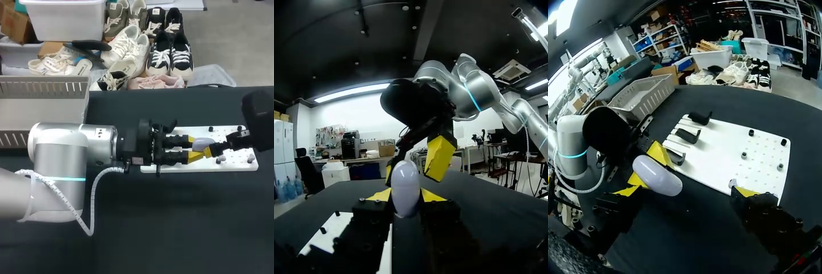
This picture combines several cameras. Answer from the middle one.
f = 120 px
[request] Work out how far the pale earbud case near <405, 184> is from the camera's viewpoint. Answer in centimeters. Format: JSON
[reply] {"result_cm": 8.8}
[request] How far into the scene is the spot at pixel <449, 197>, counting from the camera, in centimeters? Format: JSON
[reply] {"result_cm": 31.3}
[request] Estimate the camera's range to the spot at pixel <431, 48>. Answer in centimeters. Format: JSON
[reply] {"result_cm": 245.8}
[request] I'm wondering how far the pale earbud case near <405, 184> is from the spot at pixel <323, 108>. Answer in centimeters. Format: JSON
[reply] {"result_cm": 414.7}
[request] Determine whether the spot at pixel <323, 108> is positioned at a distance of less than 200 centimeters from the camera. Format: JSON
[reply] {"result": false}
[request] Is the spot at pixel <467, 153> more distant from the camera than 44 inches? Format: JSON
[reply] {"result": true}
